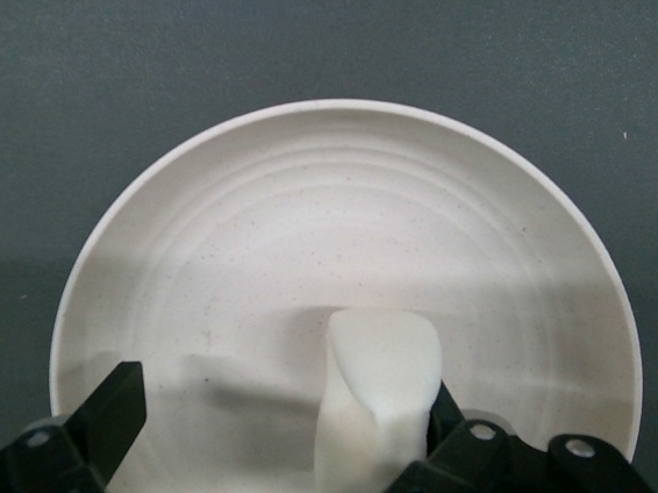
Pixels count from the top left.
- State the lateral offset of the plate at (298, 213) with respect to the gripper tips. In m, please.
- right by 0.007m
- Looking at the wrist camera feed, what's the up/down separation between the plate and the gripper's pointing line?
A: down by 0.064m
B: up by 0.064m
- B
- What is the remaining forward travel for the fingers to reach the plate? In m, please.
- 0.012m
